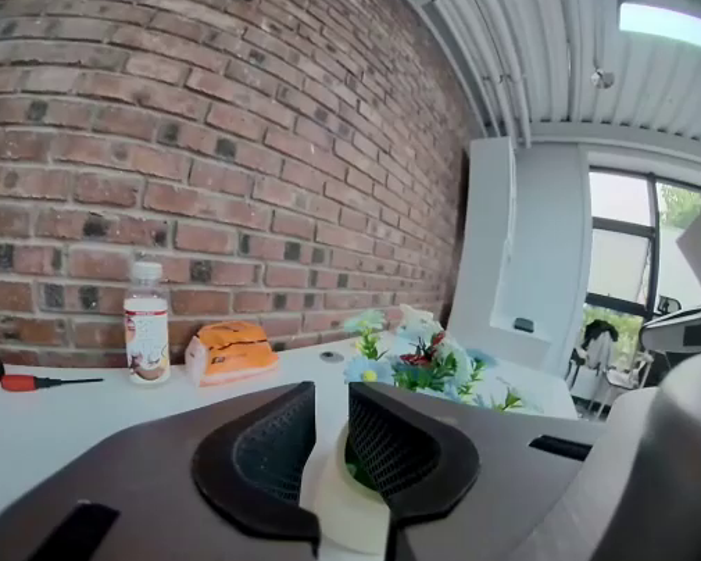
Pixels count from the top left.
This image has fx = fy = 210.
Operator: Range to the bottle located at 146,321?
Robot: approx. 199 mm
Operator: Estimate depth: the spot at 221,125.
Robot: approx. 294 mm
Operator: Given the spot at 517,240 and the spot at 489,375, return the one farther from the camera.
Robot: the spot at 517,240
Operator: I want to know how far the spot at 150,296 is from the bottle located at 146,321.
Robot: approx. 35 mm
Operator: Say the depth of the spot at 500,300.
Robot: approx. 1197 mm
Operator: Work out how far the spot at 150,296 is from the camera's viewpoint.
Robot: approx. 212 mm
